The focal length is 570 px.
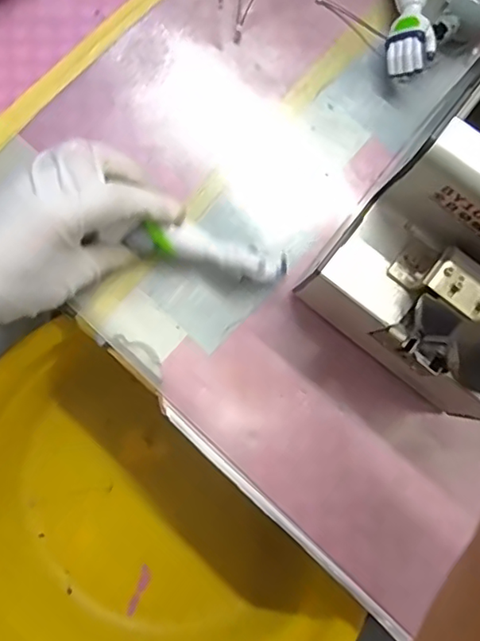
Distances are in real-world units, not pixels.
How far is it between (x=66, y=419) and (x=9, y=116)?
24.9cm

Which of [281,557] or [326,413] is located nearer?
[326,413]

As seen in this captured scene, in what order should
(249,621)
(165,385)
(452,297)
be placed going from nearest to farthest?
(452,297), (165,385), (249,621)

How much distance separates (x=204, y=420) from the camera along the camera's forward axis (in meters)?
0.37

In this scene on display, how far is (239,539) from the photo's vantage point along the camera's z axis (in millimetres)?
495

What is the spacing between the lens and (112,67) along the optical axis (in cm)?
38.5

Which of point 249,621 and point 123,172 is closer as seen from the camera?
point 123,172

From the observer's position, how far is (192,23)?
38.9 centimetres

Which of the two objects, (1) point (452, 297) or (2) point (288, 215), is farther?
(2) point (288, 215)

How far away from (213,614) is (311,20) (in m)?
0.47

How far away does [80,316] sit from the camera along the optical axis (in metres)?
0.38

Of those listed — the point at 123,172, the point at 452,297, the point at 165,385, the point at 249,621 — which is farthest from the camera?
the point at 249,621

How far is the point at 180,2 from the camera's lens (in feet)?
1.28

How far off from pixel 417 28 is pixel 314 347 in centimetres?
22.5

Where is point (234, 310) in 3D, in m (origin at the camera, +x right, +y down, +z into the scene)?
(-0.004, -0.007, 0.379)

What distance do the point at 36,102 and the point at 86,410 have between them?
0.25 m

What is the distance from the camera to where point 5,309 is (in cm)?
31.8

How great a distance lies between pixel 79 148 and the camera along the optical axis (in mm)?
320

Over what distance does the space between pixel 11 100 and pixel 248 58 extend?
0.17 m

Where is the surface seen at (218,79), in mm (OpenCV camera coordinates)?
(-15, -170, 387)

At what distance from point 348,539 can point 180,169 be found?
260mm

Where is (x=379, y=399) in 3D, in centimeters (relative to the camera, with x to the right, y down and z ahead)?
(8.8, 4.9, 37.7)

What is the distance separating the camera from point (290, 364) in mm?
381
